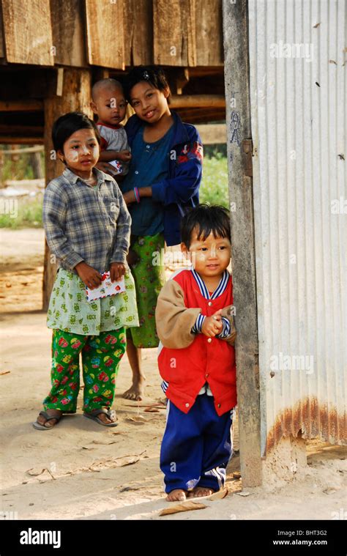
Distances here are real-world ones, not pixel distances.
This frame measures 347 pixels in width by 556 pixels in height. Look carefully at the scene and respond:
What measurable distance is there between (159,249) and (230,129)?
1.70m

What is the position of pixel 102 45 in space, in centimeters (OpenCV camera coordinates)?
(-56, -181, 593)

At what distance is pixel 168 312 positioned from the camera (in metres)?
3.41

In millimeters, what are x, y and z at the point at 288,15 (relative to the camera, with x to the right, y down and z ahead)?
(499, -1133, 3289)

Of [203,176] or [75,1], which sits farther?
[203,176]

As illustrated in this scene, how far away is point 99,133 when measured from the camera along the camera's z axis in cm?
473

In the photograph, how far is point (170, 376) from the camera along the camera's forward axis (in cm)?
348

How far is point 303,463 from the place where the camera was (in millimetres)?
3521

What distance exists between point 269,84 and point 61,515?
6.84ft

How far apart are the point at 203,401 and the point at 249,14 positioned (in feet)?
5.67

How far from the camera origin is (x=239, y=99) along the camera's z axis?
3.32m

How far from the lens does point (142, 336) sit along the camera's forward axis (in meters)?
5.02

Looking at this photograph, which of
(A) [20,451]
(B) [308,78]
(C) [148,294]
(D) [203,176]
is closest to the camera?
(B) [308,78]

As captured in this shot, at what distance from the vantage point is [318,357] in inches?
132

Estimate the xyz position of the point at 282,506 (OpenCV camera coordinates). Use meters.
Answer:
(0.46, 0.96, 3.21)

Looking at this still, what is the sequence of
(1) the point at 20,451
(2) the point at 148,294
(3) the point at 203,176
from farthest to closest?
(3) the point at 203,176, (2) the point at 148,294, (1) the point at 20,451

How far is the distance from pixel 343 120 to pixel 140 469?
205 cm

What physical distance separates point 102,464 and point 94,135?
6.01ft

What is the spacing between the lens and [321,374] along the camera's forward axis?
132 inches

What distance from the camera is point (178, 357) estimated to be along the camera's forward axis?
11.4 feet

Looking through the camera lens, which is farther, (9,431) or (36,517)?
(9,431)

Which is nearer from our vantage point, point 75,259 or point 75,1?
point 75,259

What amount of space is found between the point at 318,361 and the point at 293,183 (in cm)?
79
